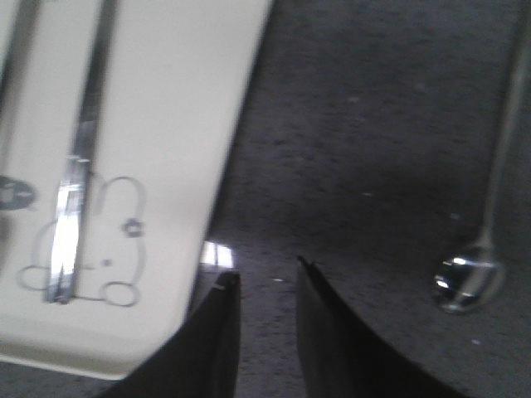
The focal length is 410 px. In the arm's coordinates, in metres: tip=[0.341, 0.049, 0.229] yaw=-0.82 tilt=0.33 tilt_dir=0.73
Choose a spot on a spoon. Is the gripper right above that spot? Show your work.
Spoon: at (470, 275)
Where the gripper would land: (269, 240)
Gap right in the image: about 0.115 m
Gap up in the image: about -0.024 m
Image right, in the arm's axes = (cos(yaw), sin(yaw)) = (cos(-0.82), sin(-0.82)) = (0.682, -0.731)
Image up, in the arm's axes = (-sin(yaw), cos(yaw)) = (0.731, 0.682)
Move = gap right * image right + gap up * image up = 0.115 * (0.682, -0.731) + (-0.024) * (0.731, 0.682) = (0.061, -0.100) m
New position = tip + move = (0.341, 0.049) + (0.061, -0.100) = (0.402, -0.051) m
Distance to move = sqrt(0.061^2 + (-0.100)^2) = 0.117 m
Lined up (within 0.02 m)? 0.117 >= 0.02, so no
